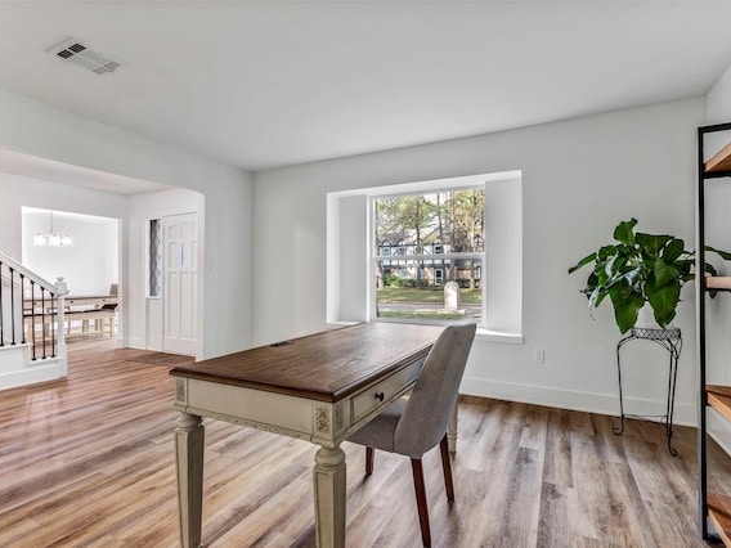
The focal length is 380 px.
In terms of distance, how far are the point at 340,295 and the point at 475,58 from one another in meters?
2.88

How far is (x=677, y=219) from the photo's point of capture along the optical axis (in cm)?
285

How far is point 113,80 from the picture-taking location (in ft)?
8.34

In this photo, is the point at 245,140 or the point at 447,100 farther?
the point at 245,140

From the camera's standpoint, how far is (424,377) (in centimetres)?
151

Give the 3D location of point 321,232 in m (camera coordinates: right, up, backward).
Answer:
(-0.52, 0.48, -4.40)

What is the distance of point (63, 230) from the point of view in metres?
8.39

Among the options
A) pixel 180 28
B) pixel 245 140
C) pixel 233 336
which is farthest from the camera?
pixel 233 336

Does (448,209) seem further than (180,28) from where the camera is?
Yes

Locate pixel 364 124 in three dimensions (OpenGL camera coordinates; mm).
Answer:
(-7, 1295, -3278)

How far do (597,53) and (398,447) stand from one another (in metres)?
2.45

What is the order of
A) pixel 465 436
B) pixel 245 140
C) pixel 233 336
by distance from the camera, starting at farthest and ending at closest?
1. pixel 233 336
2. pixel 245 140
3. pixel 465 436

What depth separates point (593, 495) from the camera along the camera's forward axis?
1943 mm

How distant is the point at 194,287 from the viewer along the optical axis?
18.0 ft

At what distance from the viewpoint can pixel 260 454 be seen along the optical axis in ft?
7.83

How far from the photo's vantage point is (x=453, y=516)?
5.86ft

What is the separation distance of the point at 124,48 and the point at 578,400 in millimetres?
4027

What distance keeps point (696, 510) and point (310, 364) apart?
197 cm

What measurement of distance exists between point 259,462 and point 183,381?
1.11 meters

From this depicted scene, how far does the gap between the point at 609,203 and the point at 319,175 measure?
9.46ft

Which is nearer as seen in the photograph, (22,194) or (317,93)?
(317,93)

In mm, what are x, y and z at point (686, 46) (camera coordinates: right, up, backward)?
(1835, 1299, -2188)

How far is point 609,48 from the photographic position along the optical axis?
2.19 m
